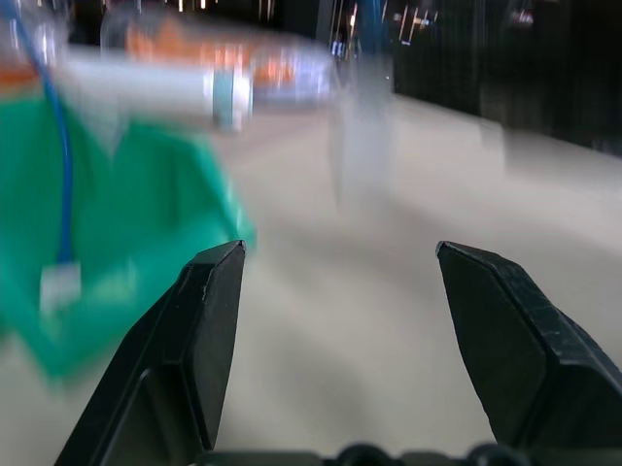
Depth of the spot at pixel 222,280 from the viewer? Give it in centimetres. ~7.8 centimetres.
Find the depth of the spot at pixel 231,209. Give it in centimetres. ~19.7 centimetres.
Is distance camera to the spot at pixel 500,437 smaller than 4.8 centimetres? No.
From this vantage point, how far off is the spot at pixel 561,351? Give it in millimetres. ~60 millimetres.
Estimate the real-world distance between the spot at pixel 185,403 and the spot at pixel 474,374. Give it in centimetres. ~5.9 centimetres.
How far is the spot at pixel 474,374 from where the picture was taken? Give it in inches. ~3.2 inches.
